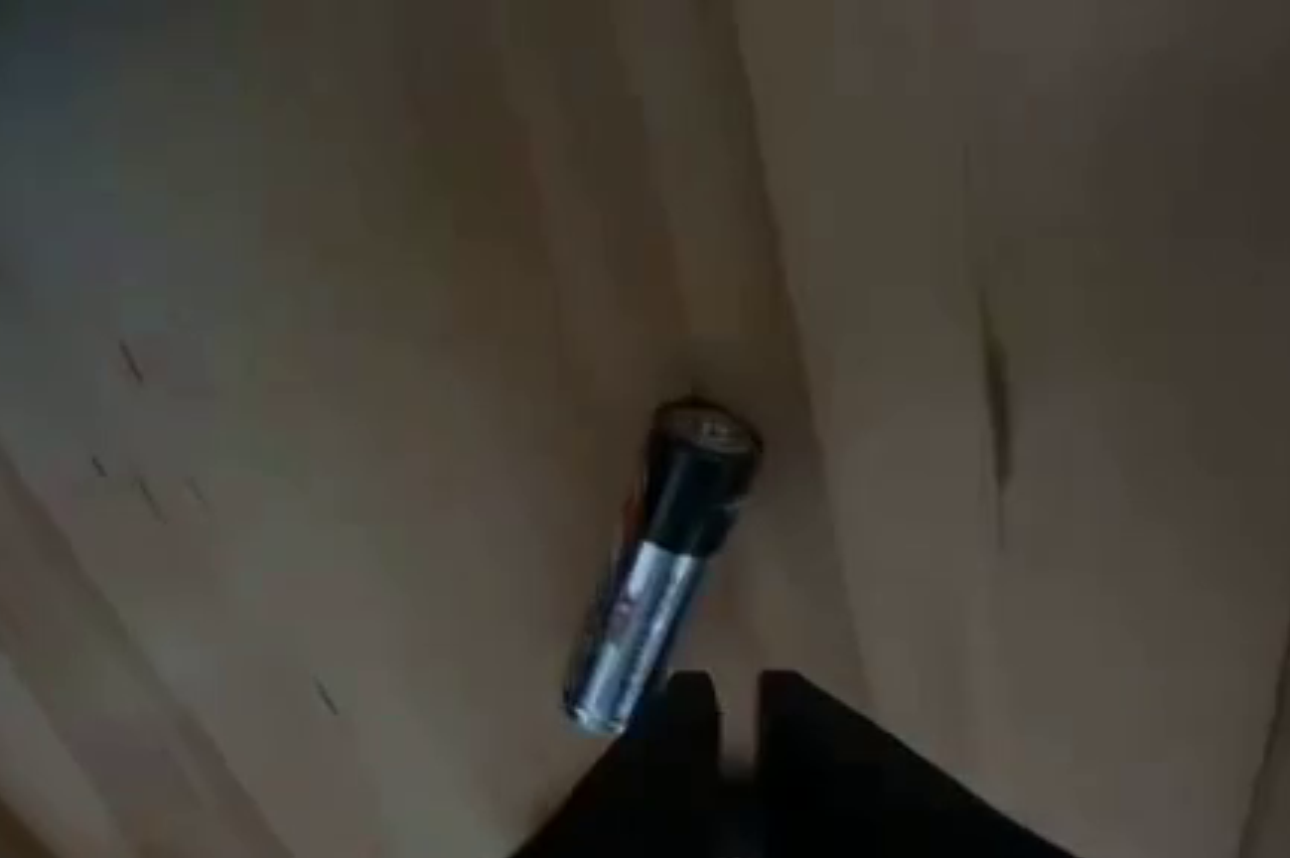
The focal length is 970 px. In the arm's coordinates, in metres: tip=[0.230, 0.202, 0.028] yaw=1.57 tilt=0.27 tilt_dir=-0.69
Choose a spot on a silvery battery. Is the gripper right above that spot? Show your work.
Silvery battery: pixel (656, 570)
Spot straight below the gripper: (757, 596)
Offset right in the image: about -0.012 m
Offset up in the image: about 0.008 m
Image right, in the arm's axes = (cos(yaw), sin(yaw)) = (cos(1.57), sin(1.57)) = (0.001, 1.000)
Image up, in the arm's axes = (-sin(yaw), cos(yaw)) = (-1.000, 0.001)
Move = offset right * image right + offset up * image up = -0.012 * (0.001, 1.000) + 0.008 * (-1.000, 0.001) = (-0.008, -0.012) m
Goal = tip + move = (0.230, 0.202) + (-0.008, -0.012) = (0.222, 0.190) m
Distance to move = sqrt((-0.008)^2 + (-0.012)^2) = 0.014 m
Lined up (within 0.02 m)? 0.014 < 0.02, so yes
